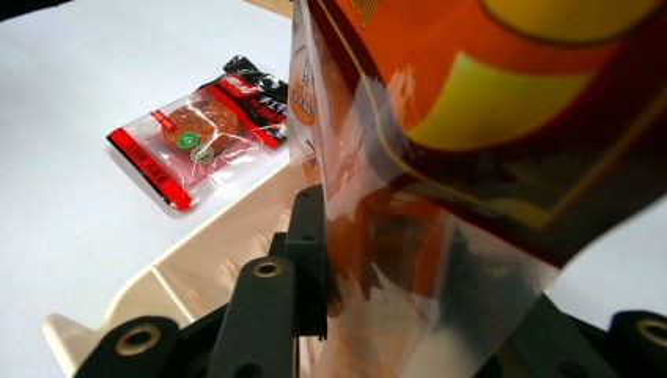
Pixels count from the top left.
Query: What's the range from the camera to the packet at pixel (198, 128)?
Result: 278 mm
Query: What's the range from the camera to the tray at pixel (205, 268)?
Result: 188 mm
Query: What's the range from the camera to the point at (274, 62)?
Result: 385 mm
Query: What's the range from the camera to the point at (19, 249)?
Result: 229 mm
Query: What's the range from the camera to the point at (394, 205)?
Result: 57 mm
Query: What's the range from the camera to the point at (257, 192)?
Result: 197 mm
